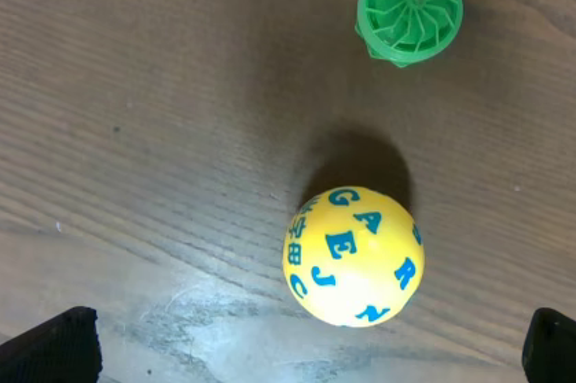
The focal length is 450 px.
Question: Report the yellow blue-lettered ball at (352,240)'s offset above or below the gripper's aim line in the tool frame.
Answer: down: 3 centimetres

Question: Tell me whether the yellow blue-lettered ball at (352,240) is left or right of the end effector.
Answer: right

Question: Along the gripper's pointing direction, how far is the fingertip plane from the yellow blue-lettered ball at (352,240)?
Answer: 8 centimetres

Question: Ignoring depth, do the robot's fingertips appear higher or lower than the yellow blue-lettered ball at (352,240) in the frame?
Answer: lower

